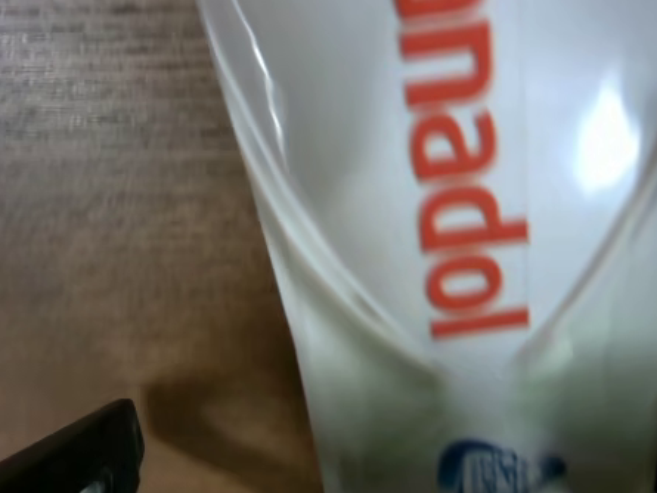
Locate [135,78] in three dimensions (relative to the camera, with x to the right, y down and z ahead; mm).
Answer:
(-30, -26, 78)

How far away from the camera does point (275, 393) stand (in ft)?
0.321

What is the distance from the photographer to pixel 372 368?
63mm

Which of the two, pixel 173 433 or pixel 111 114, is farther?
pixel 173 433

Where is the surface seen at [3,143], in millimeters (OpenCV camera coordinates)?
(-53, -17, 85)

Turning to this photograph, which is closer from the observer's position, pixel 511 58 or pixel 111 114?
pixel 511 58

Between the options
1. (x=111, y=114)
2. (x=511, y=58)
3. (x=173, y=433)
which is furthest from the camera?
(x=173, y=433)

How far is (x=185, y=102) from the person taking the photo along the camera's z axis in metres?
0.079

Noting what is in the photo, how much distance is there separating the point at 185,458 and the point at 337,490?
0.159ft

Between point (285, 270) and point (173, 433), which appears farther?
point (173, 433)

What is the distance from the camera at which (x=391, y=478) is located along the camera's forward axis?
6.8cm

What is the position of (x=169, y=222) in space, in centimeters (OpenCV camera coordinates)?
(-2.7, -0.4, 8.7)

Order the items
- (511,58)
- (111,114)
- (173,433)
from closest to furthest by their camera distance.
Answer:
(511,58) < (111,114) < (173,433)

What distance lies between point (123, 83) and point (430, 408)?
68 millimetres

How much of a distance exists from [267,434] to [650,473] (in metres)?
0.071

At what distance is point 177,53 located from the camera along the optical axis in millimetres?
76

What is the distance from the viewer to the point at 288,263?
0.062m

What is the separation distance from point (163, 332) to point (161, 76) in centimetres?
4.7

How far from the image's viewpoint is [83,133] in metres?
0.083

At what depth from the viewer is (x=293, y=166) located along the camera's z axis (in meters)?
0.058

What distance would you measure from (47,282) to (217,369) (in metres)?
0.035

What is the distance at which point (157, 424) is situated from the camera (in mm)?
104

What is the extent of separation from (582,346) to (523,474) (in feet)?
0.067
